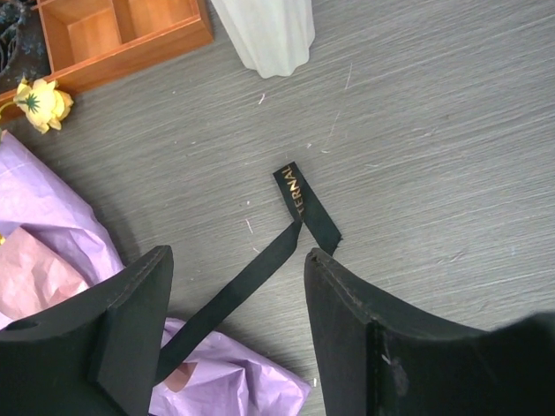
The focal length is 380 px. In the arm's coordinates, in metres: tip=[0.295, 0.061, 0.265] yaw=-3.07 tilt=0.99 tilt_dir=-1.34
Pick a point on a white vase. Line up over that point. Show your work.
White vase: at (267, 18)
Where the gripper would land: (296, 250)
Error right in the image ≈ -0.008 m
Error up in the image ≈ 0.177 m
Image right, in the arm's axes = (cos(yaw), sin(yaw)) = (cos(-3.07), sin(-3.07)) = (-0.997, -0.072)
Image up, in the arm's axes = (-sin(yaw), cos(yaw)) = (0.072, -0.997)
Move = error right * image right + error up * image up = -0.008 * (-0.997, -0.072) + 0.177 * (0.072, -0.997) = (0.021, -0.176) m
Target = tip + move = (0.295, 0.061) + (0.021, -0.176) = (0.316, -0.115) m
Distance to move = sqrt(0.021^2 + (-0.176)^2) = 0.177 m
Lined up before moving (within 0.02 m)? 0.177 >= 0.02, so no
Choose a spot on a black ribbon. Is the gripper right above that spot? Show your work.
Black ribbon: at (309, 213)
Where the gripper would land: (296, 250)
Error right in the image ≈ 0.014 m
Error up in the image ≈ 0.037 m
Image right, in the arm's axes = (cos(yaw), sin(yaw)) = (cos(-3.07), sin(-3.07)) = (-0.997, -0.072)
Image up, in the arm's axes = (-sin(yaw), cos(yaw)) = (0.072, -0.997)
Move = error right * image right + error up * image up = 0.014 * (-0.997, -0.072) + 0.037 * (0.072, -0.997) = (-0.011, -0.038) m
Target = tip + move = (0.295, 0.061) + (-0.011, -0.038) = (0.284, 0.023) m
Distance to move = sqrt((-0.011)^2 + (-0.038)^2) = 0.040 m
Lined up (within 0.02 m)? 0.040 >= 0.02, so no
